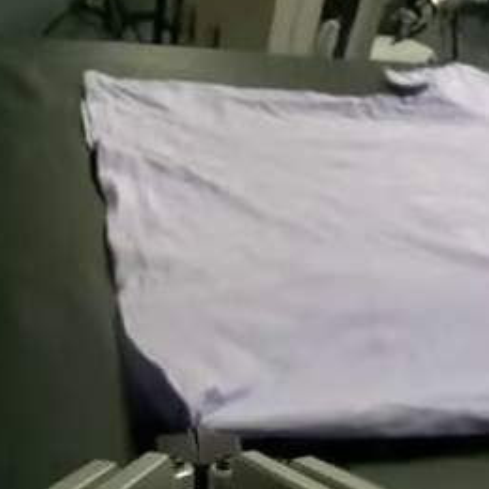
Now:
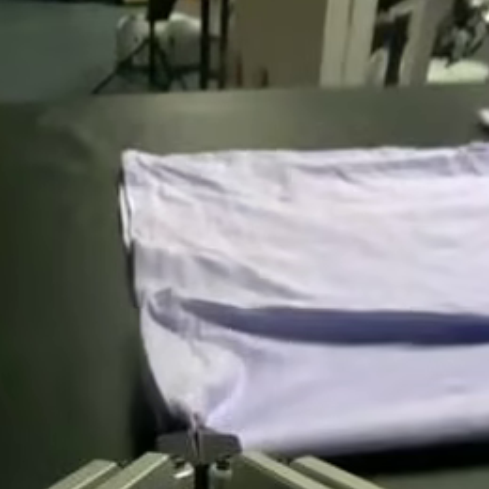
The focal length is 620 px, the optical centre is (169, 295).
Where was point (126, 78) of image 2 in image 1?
[80, 18]
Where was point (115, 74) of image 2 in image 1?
[68, 13]
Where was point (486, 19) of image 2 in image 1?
[433, 2]
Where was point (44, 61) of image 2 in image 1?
out of view
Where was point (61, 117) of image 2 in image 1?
[9, 54]
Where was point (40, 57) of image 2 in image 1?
out of view
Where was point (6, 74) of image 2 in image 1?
out of view
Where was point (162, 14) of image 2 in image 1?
out of view
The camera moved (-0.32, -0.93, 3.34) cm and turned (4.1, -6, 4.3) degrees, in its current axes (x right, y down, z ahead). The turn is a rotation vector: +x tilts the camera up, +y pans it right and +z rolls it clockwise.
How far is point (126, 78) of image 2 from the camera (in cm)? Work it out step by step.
In image 1: (80, 18)
Lens distortion: small
With the camera's turn undone = (80, 18) rotated by (-4.1, 6, -4.3) degrees = (129, 77)
Shift in x = 129 − 126 = 3 px, too small to triangulate
Depth by eye ≈ 352.3 cm
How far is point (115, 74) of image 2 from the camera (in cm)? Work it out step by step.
In image 1: (68, 13)
Lens distortion: small
With the camera's turn undone = (68, 13) rotated by (-4.1, 6, -4.3) degrees = (117, 74)
Shift in x = 117 − 115 = 2 px, too small to triangulate
Depth by eye ≈ 349.1 cm
